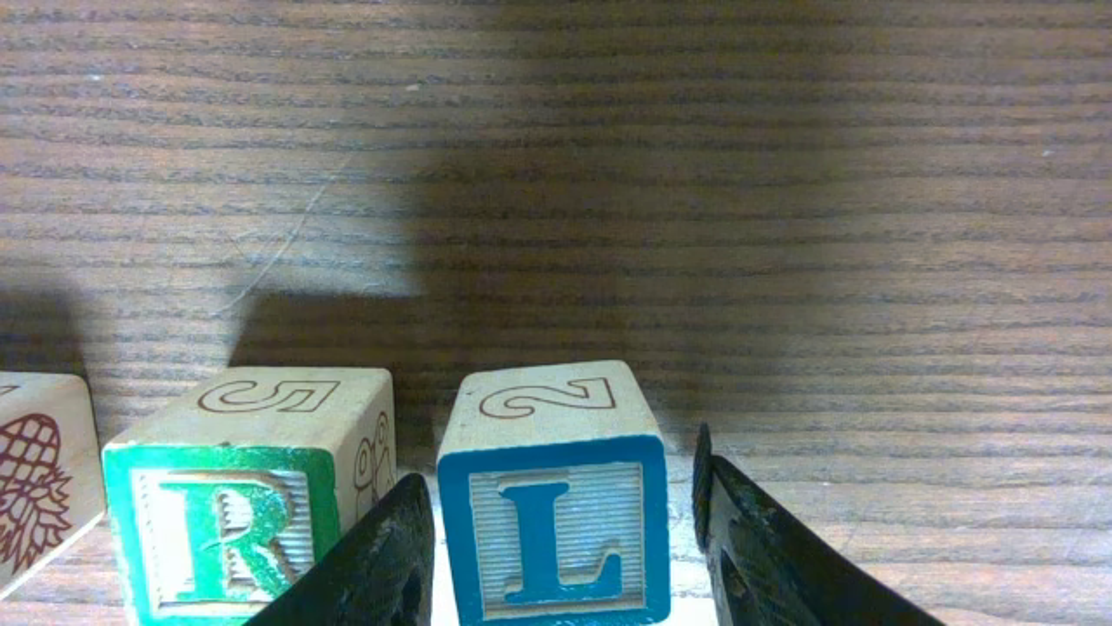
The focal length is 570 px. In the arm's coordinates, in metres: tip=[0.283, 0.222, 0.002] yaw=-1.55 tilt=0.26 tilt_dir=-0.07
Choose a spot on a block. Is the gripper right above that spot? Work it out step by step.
Block: pixel (549, 461)
Where the gripper would land: (549, 517)
Error right in the image ≈ -0.001 m
Error up in the image ≈ 0.018 m
Image right, in the arm's axes = (cos(yaw), sin(yaw)) = (cos(-1.55), sin(-1.55)) = (0.021, -1.000)
Image up, in the arm's axes = (-sin(yaw), cos(yaw)) = (1.000, 0.021)
Move = error right × image right + error up × image up = -0.001 × (0.021, -1.000) + 0.018 × (1.000, 0.021) = (0.018, 0.001) m
Goal = tip + move = (0.283, 0.222) + (0.018, 0.001) = (0.301, 0.223) m
Distance to move = √(0.018² + 0.001²) = 0.018 m
Lined up (within 0.02 m)? 0.018 < 0.02, so yes
